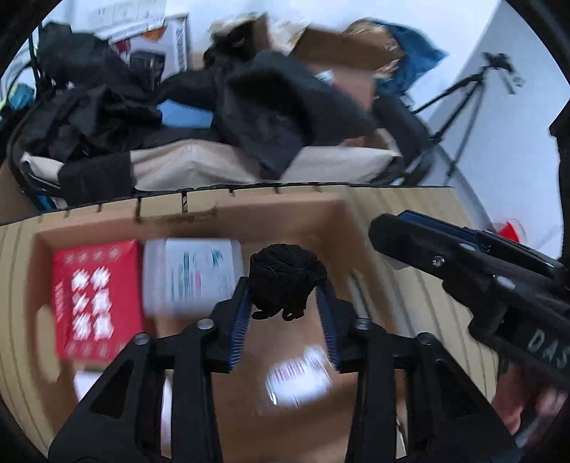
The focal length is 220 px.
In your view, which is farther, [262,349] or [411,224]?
[262,349]

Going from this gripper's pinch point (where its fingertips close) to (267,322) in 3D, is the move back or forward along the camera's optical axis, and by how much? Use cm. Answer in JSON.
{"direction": "forward", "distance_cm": 6.1}

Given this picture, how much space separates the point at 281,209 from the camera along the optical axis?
192 millimetres

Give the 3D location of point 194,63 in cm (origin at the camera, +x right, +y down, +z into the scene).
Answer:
(-25.3, -46.7, 46.0)

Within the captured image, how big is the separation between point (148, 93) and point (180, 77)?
10.7cm

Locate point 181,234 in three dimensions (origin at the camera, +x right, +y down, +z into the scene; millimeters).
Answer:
(-86, 6, 173)

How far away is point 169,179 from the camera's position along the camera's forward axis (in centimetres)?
26.3

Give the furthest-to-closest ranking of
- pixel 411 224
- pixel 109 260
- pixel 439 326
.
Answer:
pixel 439 326 → pixel 109 260 → pixel 411 224

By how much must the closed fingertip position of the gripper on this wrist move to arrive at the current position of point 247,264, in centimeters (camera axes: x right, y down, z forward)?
(-3.5, 0.2, 8.2)

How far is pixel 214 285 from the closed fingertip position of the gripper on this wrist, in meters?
0.058

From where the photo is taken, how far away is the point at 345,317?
0.083 m

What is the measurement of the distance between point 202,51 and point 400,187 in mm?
632

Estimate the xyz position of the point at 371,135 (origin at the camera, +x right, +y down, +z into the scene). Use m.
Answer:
(0.203, -0.210, 0.445)

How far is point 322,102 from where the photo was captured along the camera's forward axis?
22.3 centimetres

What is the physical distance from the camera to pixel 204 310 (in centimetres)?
14.8

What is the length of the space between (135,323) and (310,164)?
0.296 metres

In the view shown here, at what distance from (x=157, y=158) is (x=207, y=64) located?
1.288ft

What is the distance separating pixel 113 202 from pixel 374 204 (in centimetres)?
36.5

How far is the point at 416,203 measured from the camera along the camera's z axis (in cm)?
35.9

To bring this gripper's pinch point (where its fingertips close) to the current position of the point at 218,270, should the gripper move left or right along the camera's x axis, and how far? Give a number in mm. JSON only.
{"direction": "left", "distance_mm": 49}

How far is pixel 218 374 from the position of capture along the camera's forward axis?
0.507 feet

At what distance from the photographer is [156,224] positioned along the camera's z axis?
15.8cm

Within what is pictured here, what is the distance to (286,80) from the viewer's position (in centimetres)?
20.1

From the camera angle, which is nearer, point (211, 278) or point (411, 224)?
point (411, 224)

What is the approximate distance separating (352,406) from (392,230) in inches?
7.86

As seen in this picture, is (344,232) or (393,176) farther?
(393,176)

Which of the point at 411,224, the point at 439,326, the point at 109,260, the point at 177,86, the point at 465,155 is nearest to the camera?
the point at 411,224
